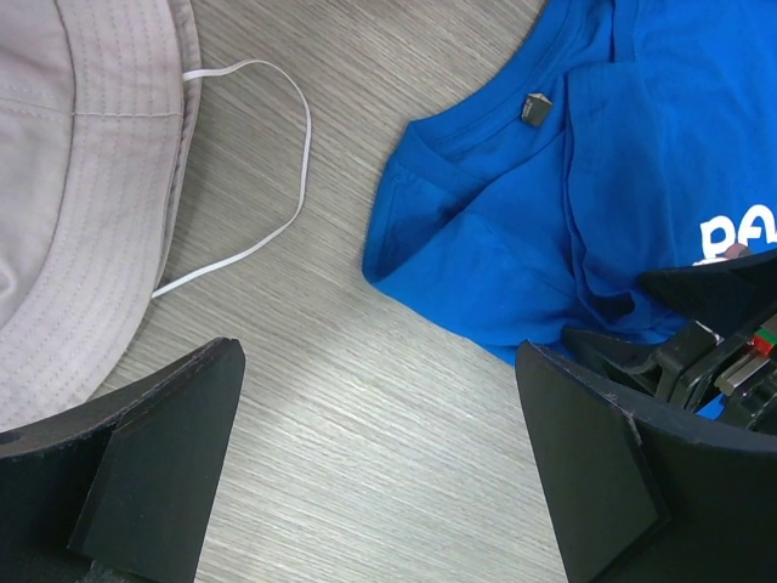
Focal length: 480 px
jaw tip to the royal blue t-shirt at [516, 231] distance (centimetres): 15
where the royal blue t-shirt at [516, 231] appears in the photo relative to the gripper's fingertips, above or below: above
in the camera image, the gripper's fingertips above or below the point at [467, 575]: above
